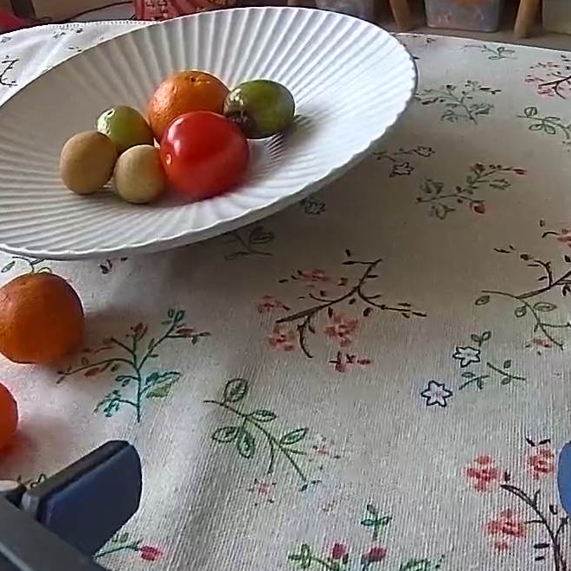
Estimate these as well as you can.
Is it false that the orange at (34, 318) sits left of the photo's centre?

no

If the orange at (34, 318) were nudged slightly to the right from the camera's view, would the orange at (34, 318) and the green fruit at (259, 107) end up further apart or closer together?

closer together

